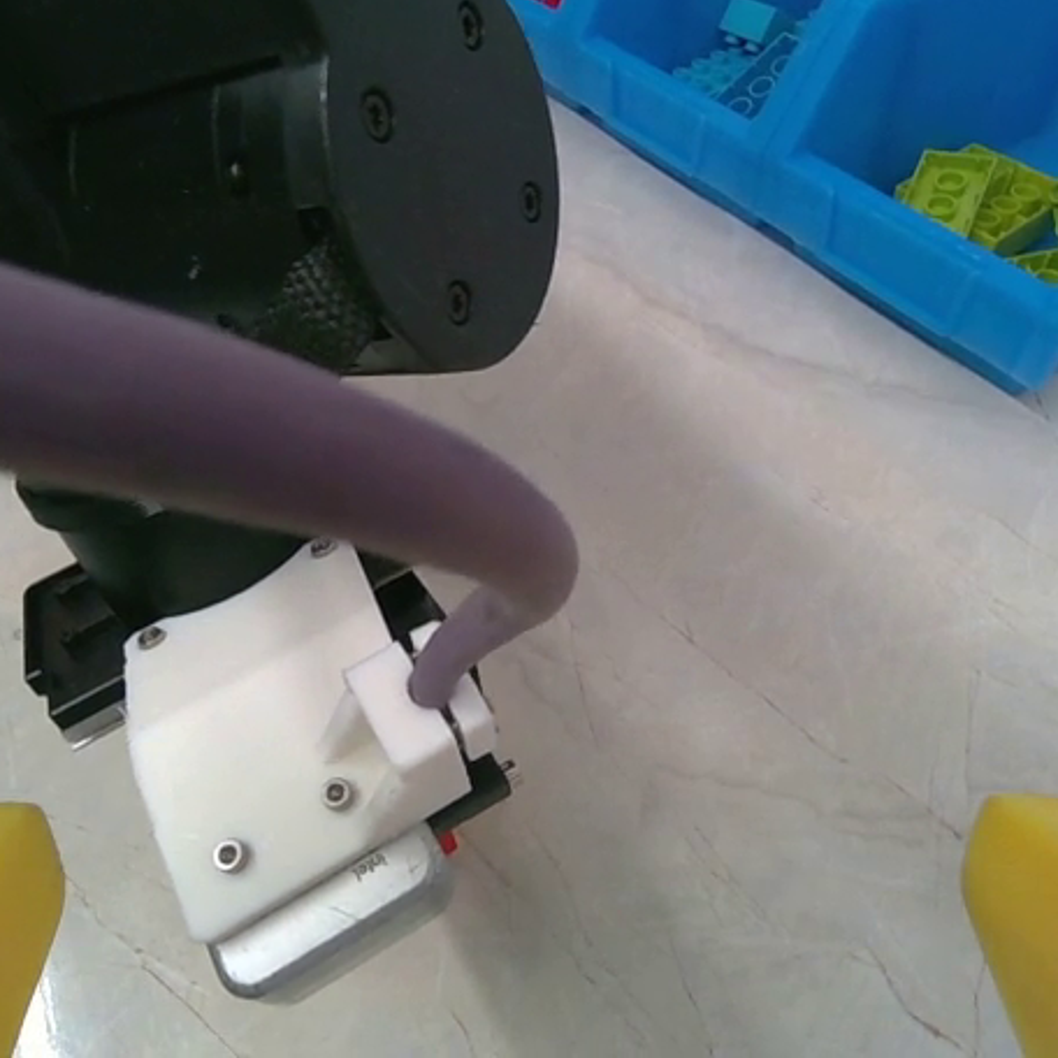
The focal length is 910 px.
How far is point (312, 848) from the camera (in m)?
0.148
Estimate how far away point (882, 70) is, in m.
0.395
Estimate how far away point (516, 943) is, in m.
0.248
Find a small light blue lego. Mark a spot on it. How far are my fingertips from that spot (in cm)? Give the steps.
Where the fingertips would meet: pixel (509, 848), depth ≈ 9.3 cm
Small light blue lego: pixel (750, 19), depth ≈ 51.5 cm
Forward = object depth - fingertip depth = 51.5 - 9.3 = 42.2 cm
Right of the fingertips ≈ 14.4 cm
Down from the fingertips ≈ -31.1 cm
Total distance = sqrt(forward^2 + right^2 + down^2) = sqrt(42.2^2 + 14.4^2 + (-31.1)^2) = 54.4 cm
